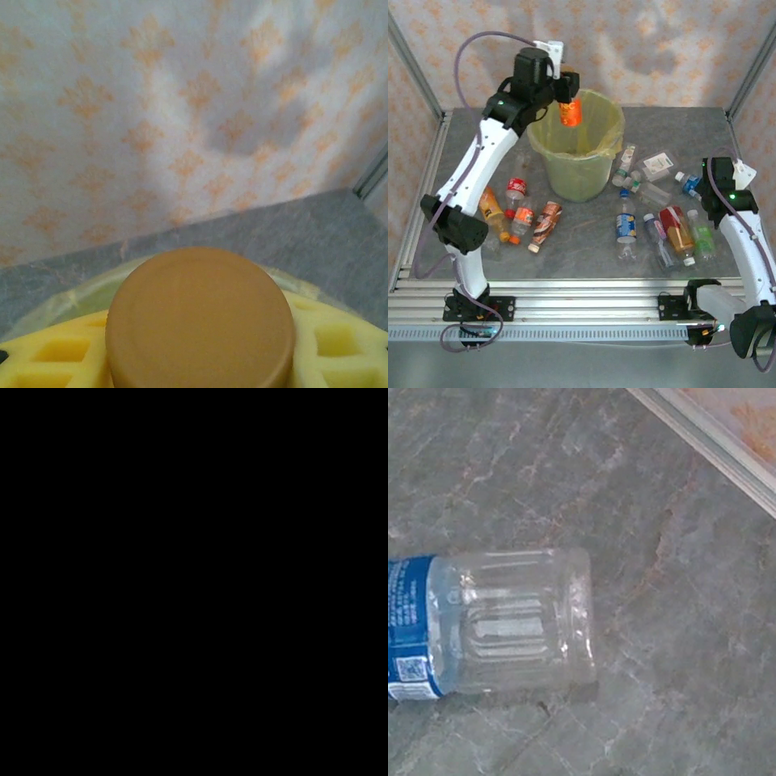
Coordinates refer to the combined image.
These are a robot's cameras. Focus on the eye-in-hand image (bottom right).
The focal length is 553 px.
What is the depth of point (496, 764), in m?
0.272
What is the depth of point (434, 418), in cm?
34.1
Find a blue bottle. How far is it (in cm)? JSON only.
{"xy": [446, 624], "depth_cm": 24.0}
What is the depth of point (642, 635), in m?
0.298
